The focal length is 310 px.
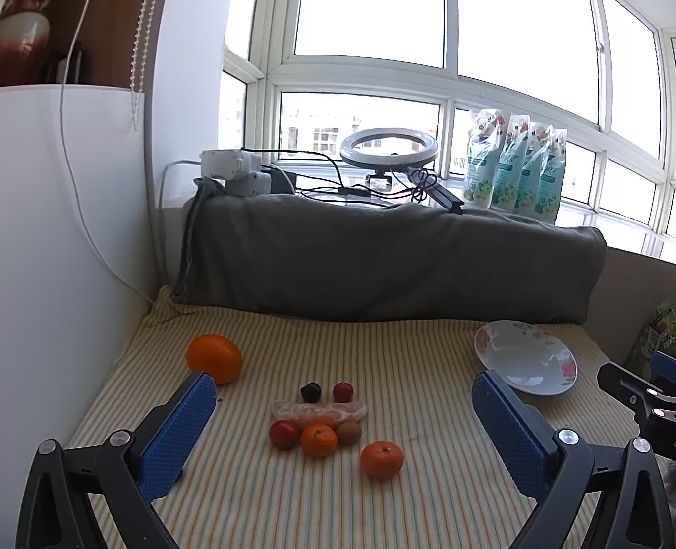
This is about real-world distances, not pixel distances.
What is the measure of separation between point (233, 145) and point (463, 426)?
1.050 metres

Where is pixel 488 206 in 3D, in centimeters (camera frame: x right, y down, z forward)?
(32.0, -14.6, 58.2)

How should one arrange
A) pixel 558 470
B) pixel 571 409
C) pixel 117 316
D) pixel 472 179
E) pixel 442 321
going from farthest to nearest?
pixel 472 179
pixel 442 321
pixel 117 316
pixel 571 409
pixel 558 470

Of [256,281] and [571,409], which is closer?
[571,409]

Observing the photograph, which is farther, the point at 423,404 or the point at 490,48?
the point at 490,48

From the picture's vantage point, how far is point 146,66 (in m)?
0.315

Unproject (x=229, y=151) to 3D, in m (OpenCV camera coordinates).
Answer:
(-0.170, -0.193, 0.429)

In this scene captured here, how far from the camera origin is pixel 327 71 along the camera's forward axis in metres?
0.952

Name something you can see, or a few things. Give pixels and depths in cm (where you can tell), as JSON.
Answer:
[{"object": "large orange", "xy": [214, 357], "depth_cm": 33.7}, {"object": "wrapped pink packet", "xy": [319, 411], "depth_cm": 29.8}, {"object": "red fruit", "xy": [343, 392], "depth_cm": 33.7}, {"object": "white panel", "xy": [28, 252]}, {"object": "ring light", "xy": [388, 149]}, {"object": "red tomato", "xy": [283, 433], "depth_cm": 27.3}]

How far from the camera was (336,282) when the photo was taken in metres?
0.460

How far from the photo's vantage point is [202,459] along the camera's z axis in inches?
9.67

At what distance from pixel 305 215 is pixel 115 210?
0.930ft

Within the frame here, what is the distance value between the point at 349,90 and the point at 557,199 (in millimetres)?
835

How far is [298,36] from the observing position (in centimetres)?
91.4

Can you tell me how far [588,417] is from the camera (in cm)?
27.8

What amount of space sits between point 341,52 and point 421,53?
310 mm

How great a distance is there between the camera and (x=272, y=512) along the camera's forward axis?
8.03 inches

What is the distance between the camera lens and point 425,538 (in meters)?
0.179
